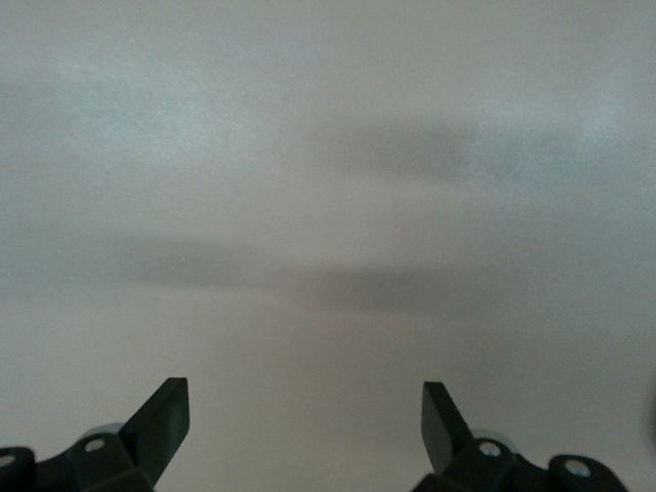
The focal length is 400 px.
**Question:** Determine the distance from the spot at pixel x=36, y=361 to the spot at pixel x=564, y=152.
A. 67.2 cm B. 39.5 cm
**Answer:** B

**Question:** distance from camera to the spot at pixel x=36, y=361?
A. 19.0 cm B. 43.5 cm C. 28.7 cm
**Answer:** C

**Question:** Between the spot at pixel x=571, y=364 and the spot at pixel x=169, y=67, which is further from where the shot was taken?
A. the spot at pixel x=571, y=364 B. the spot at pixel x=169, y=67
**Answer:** A

